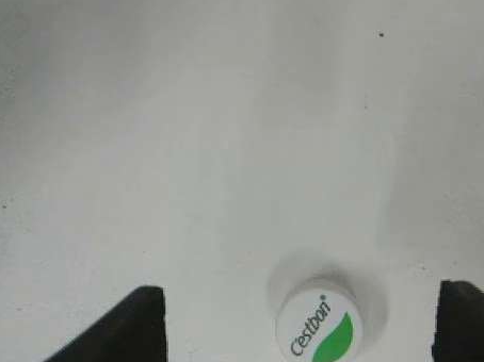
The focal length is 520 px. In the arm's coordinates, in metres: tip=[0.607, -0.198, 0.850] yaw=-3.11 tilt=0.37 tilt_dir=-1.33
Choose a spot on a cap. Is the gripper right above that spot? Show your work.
Cap: at (299, 335)
Where the gripper would land: (313, 276)
Gap right in the picture ~ -0.005 m
Gap up in the picture ~ -0.019 m
Picture right, in the arm's axes = (cos(yaw), sin(yaw)) = (cos(-3.11), sin(-3.11)) = (-1.000, -0.032)
Picture up, in the arm's axes = (-sin(yaw), cos(yaw)) = (0.032, -1.000)
Move = gap right * picture right + gap up * picture up = -0.005 * (-1.000, -0.032) + (-0.019) * (0.032, -1.000) = (0.004, 0.019) m
Target = tip + move = (0.607, -0.198) + (0.004, 0.019) = (0.611, -0.179) m
Length of the move = sqrt(0.004**2 + 0.019**2) = 0.019 m
Lined up (within 0.02 m)? 0.019 < 0.02, so yes
